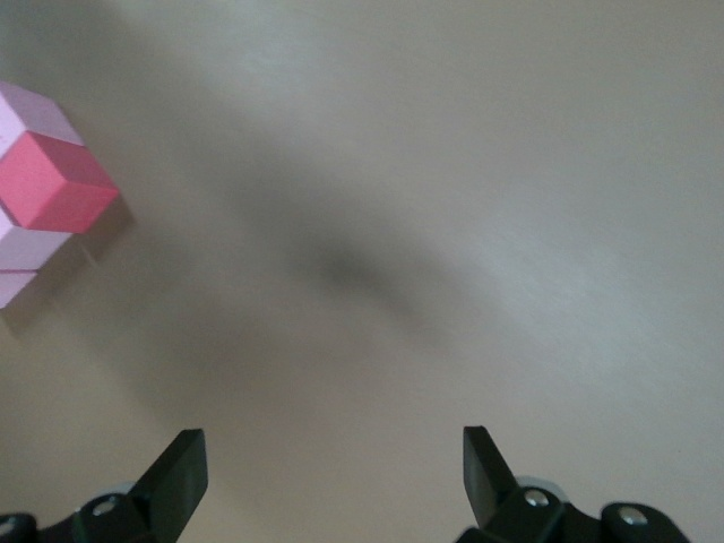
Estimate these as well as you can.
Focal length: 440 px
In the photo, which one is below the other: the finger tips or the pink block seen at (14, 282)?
The finger tips.
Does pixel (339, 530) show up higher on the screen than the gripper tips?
No.
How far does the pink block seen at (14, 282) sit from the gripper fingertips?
42.5 cm.
